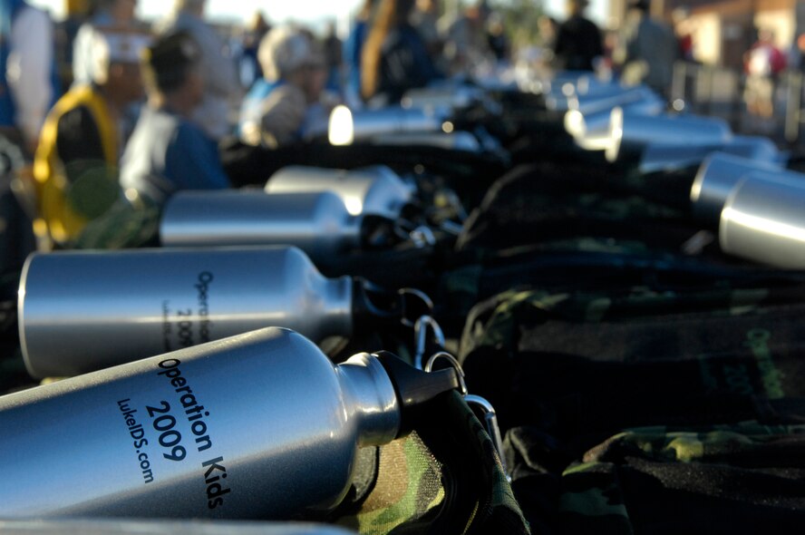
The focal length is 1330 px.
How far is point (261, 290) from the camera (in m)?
0.61
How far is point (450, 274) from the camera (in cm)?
76.4
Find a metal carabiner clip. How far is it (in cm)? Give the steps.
Location: (478, 403)
Opposite edges: (441, 352), (510, 481)
Size in the image = √((510 - 441)² + (481 - 352)²) = 146 px
Actual size ≈ 6.2 cm
Distance from the camera = focal length · actual size / size in the image = 1330 · 6.2 / 146 = 56.5 cm
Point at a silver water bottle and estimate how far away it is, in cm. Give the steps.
Location: (174, 304)
Opposite edges: (19, 315), (381, 290)
Size in the image = √((381 - 19)² + (315 - 290)²) = 363 px
Actual size ≈ 16.8 cm
Distance from the camera = focal length · actual size / size in the image = 1330 · 16.8 / 363 = 61.6 cm
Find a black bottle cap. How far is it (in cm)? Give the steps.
Location: (415, 386)
Opposite edges: (373, 355), (433, 397)
Size in the image = √((433 - 373)² + (397 - 355)²) = 73 px
Actual size ≈ 3.0 cm
Distance from the camera = focal length · actual size / size in the image = 1330 · 3.0 / 73 = 54.7 cm
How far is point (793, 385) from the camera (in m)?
0.64
